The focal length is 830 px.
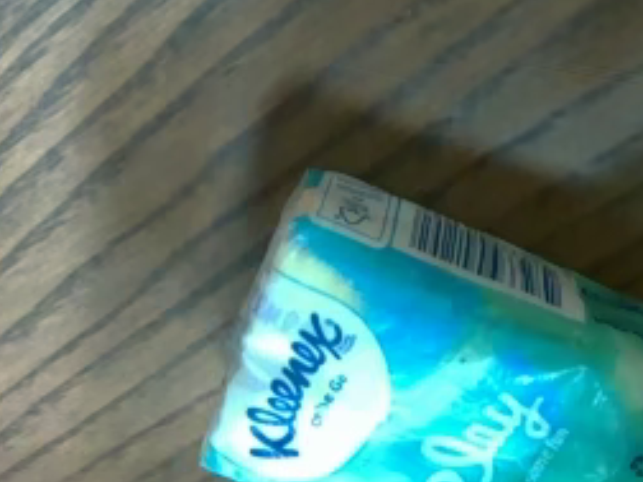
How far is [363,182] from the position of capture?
0.145 meters

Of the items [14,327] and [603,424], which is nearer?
[603,424]

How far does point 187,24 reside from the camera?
0.453 feet

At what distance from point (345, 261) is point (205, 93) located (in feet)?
0.135

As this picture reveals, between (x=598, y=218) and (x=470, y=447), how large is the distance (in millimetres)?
45

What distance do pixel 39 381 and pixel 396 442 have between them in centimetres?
8.3

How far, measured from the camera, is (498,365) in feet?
0.414

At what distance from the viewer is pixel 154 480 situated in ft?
0.603

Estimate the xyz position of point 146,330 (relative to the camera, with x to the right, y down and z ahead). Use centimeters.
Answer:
(-3.5, 1.8, 16.7)

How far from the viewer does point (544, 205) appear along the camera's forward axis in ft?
0.466

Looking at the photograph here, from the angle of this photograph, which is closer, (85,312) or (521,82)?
(521,82)

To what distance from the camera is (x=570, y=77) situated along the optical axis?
0.433 ft

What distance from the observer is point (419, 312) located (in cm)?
12.5

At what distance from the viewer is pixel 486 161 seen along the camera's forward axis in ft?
0.460

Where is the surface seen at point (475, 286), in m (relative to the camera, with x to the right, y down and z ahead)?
(0.024, 0.007, 0.127)

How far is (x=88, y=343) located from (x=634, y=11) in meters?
0.120

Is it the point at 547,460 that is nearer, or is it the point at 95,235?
the point at 547,460

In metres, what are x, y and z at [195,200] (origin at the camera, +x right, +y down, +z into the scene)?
(-0.023, -0.008, 0.152)

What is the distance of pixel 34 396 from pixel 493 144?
4.35 inches

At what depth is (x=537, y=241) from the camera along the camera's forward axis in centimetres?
14.5

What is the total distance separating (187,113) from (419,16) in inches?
1.73
